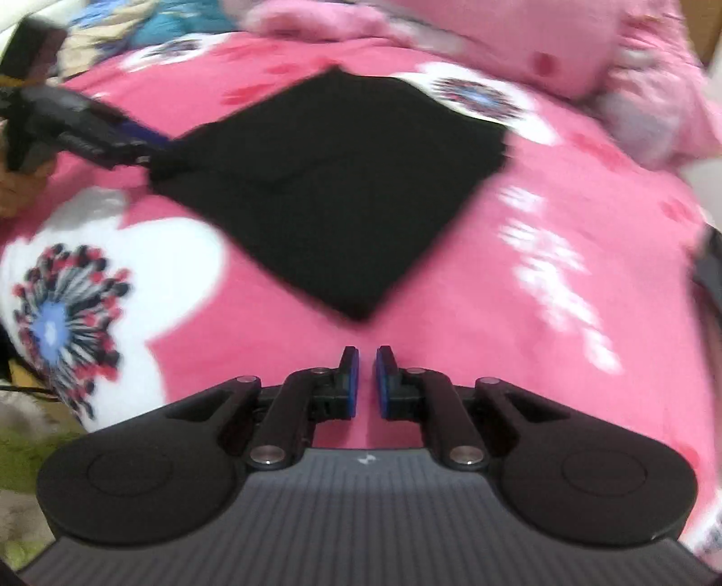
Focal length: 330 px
From the lens, the point at (406,110) is about twelve inches away.
Between the point at (422,106) and the point at (312,38), the lens is nearest to the point at (422,106).
Taking depth into account, the point at (406,110) and the point at (520,10) are twelve inches apart.
Between the point at (520,10) and the point at (208,366), the greater distance from the camera belongs to the point at (520,10).
Along the camera's viewing axis, the point at (104,313) is six inches out.
